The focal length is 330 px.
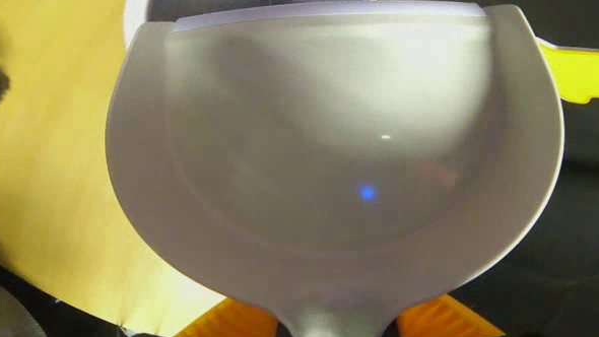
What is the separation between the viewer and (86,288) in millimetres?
392

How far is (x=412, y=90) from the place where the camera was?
149 millimetres

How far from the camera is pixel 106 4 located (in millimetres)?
362

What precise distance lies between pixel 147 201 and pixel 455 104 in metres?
0.15

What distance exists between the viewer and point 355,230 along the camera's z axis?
0.497ft

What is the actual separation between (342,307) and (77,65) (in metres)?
0.46

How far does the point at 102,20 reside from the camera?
1.191ft

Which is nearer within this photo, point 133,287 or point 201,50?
point 201,50

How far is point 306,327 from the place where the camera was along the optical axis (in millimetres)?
102

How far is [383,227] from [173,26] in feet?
0.53

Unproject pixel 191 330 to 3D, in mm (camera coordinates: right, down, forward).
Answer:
(-39, 65, 96)

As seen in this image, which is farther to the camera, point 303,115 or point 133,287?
point 133,287

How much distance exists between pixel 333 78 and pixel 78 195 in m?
0.41

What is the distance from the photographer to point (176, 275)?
1.485 feet

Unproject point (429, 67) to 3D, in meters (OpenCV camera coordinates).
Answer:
(0.064, -0.056, 0.144)

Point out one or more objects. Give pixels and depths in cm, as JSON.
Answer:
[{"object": "dustpan", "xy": [333, 151], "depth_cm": 16.2}]

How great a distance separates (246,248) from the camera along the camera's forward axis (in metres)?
0.14

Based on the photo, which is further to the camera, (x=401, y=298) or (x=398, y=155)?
(x=398, y=155)
